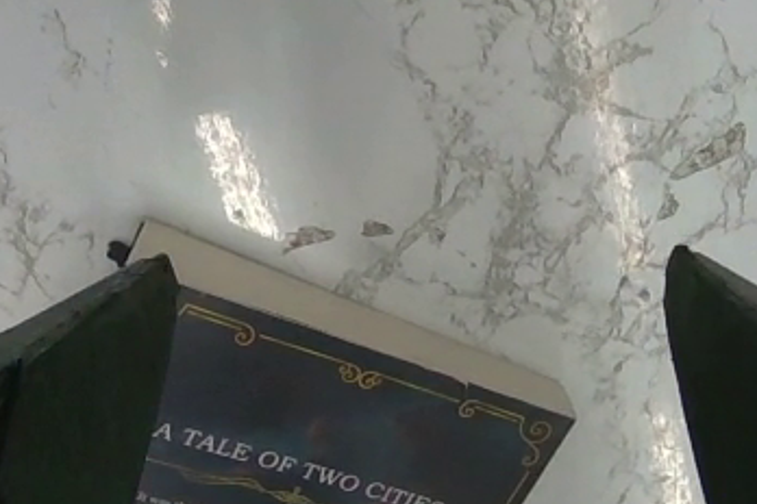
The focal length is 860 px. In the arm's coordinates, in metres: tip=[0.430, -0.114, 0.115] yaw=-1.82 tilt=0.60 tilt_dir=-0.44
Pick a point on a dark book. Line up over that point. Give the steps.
Dark book: pixel (342, 457)
Spot straight below the gripper: (375, 127)
Offset right in the image ≈ -0.013 m
Offset up in the image ≈ -0.098 m
Image right, in the arm's axes = (cos(yaw), sin(yaw)) = (cos(-1.82), sin(-1.82)) = (-0.247, -0.969)
Image up, in the arm's axes = (-sin(yaw), cos(yaw)) = (0.969, -0.247)
Move = offset right × image right + offset up × image up = -0.013 × (-0.247, -0.969) + (-0.098) × (0.969, -0.247) = (-0.092, 0.037) m
Target = tip + move = (0.430, -0.114) + (-0.092, 0.037) = (0.338, -0.077) m
Length of the move = √((-0.092)² + 0.037²) = 0.099 m
Lined up to begin with (within 0.02 m)? 0.099 ≥ 0.02, so no
